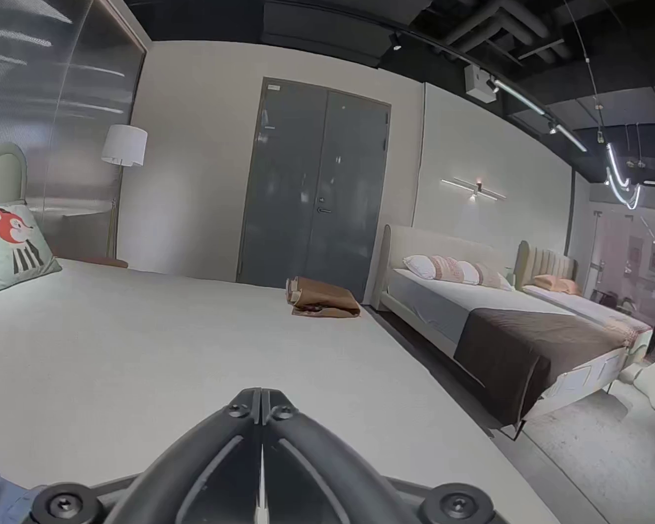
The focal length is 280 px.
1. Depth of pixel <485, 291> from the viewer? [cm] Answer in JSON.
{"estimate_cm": 253.4}
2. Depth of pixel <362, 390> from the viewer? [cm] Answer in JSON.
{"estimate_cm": 61.3}
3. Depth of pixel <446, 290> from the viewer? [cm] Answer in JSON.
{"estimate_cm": 224.1}
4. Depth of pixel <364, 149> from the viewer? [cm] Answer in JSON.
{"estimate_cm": 294.4}
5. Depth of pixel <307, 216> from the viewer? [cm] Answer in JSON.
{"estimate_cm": 293.1}
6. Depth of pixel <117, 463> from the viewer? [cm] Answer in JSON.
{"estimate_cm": 24.1}
